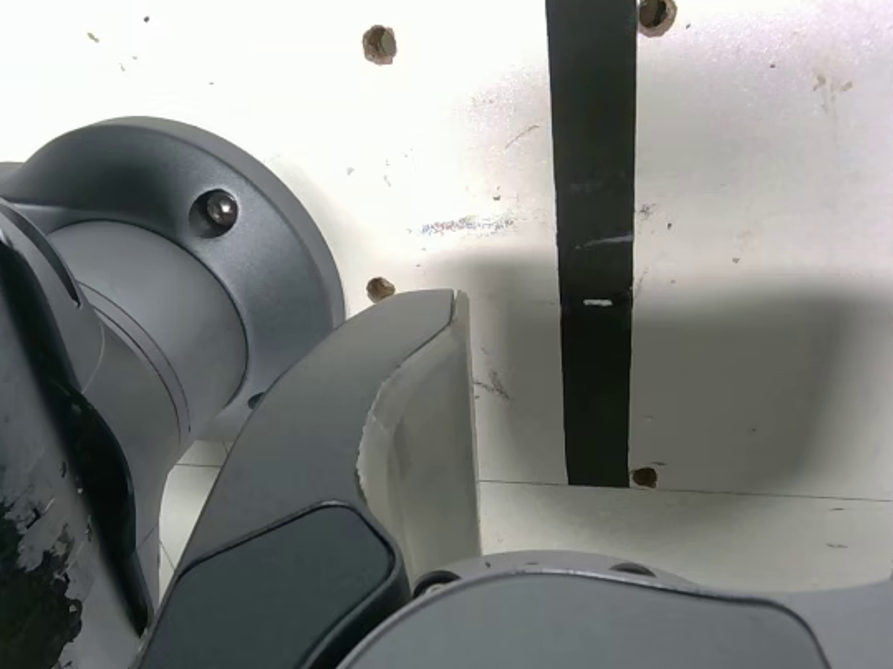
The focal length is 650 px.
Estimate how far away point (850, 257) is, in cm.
16.2
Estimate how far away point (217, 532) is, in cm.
7.3
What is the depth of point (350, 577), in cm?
6.6
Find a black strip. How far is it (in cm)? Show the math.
Position in the image: (593, 222)
Endpoints: (556, 225), (634, 226)
Apparent span = √((634 − 556)² + (226 − 225)²) = 78 px
True span ≈ 2.0 cm
Depth = focal length × true span ÷ apparent span = 650 × 2.0 ÷ 78 = 16.7 cm
